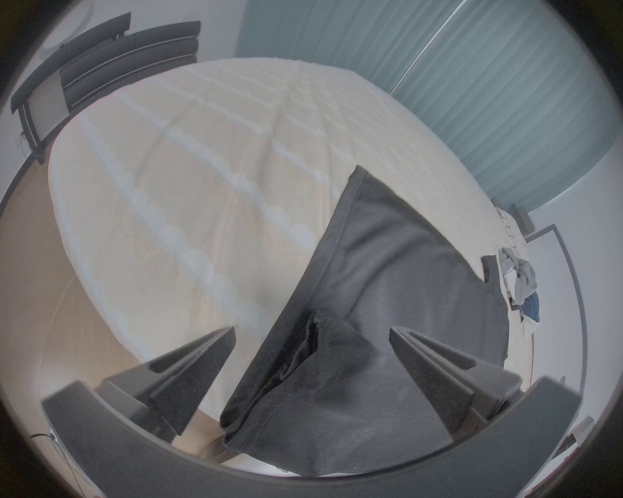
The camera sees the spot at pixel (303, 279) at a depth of 13.1 centimeters.
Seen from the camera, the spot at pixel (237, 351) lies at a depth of 9.5 centimeters.
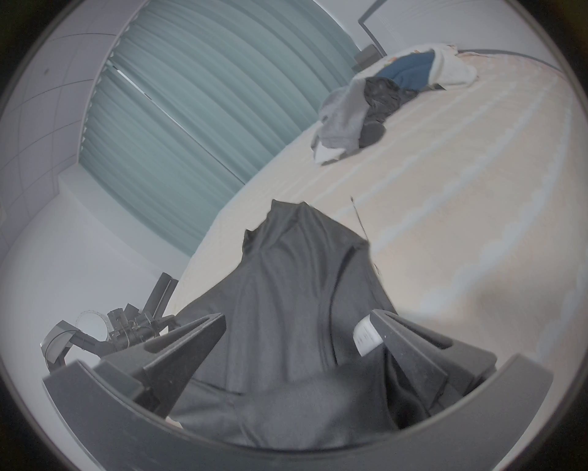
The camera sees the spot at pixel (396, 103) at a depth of 28.1 centimeters.
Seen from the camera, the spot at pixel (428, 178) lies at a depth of 14.3 centimeters.
